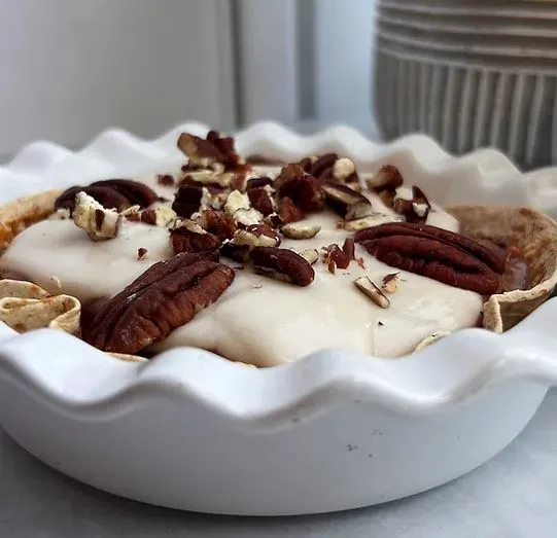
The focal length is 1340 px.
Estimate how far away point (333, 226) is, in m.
0.311
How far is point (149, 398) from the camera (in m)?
0.232
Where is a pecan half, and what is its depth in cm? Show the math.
Position in the image: (158, 302)
Edge pixels: (89, 343), (225, 265)
Size in pixels = √((225 - 89)² + (343 - 265)²) = 157 px
Actual size ≈ 3.1 cm
Depth = focal length × actual size / size in pixels = 1340 × 3.1 / 157 = 26.5 cm
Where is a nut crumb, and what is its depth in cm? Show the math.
Position in the image: (95, 218)
Edge pixels: (75, 200), (115, 236)
Size in pixels = √((115 - 75)² + (236 - 200)²) = 54 px
Actual size ≈ 1.2 cm
Depth = focal length × actual size / size in pixels = 1340 × 1.2 / 54 = 29.8 cm
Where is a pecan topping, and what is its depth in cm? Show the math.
Position in the image: (436, 255)
Edge pixels: (357, 232), (501, 274)
Size in pixels = √((501 - 357)² + (274 - 232)²) = 150 px
Actual size ≈ 3.3 cm
Depth = focal length × actual size / size in pixels = 1340 × 3.3 / 150 = 29.5 cm
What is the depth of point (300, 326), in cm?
26.3
